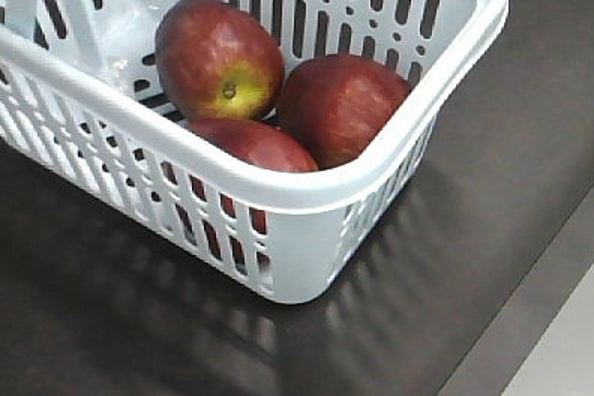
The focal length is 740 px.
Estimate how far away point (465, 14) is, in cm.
39.3
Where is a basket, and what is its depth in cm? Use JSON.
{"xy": [435, 20], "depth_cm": 42.0}
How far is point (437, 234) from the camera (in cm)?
46.0
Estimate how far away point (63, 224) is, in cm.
42.8
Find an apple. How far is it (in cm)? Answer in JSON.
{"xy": [218, 57], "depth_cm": 41.4}
